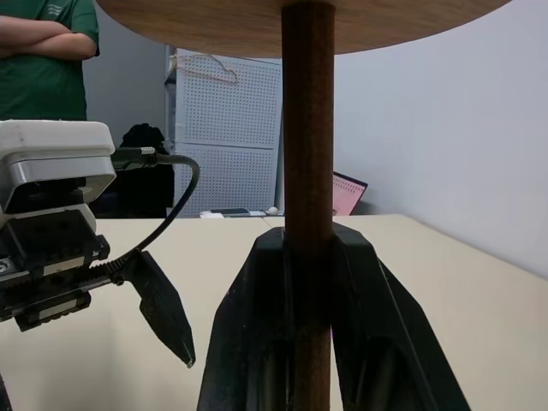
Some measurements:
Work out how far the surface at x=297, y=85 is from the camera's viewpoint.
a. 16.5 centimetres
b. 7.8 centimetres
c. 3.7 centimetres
b. 7.8 centimetres
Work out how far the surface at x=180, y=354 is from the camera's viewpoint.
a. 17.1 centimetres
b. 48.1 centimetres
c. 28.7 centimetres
a. 17.1 centimetres
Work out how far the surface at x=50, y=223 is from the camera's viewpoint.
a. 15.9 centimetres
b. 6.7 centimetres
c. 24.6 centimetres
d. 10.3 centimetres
a. 15.9 centimetres
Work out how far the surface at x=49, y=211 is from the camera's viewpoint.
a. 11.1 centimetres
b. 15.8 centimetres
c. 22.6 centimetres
b. 15.8 centimetres
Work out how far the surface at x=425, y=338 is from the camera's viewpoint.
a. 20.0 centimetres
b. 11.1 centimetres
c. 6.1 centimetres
c. 6.1 centimetres
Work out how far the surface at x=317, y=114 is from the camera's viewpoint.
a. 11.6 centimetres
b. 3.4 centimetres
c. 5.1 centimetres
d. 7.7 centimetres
d. 7.7 centimetres
